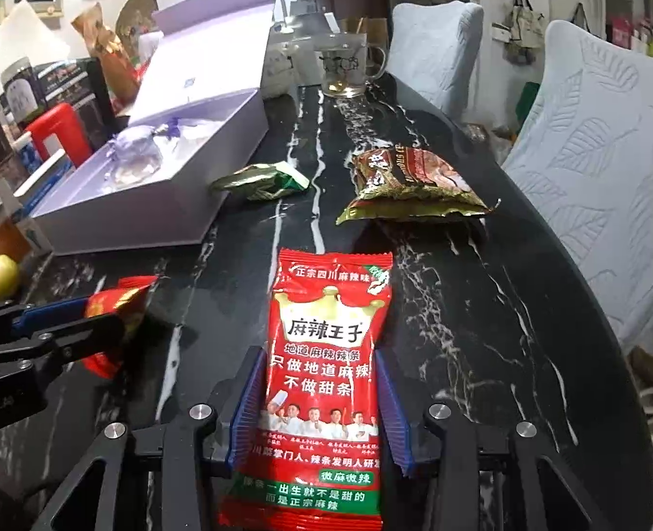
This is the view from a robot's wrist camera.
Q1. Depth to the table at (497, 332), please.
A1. 13.7 centimeters

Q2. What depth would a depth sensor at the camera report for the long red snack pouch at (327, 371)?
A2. 11.2 centimeters

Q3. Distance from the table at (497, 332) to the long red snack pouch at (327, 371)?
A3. 9.4 centimeters

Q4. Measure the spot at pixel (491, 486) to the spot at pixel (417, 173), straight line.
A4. 17.7 centimeters

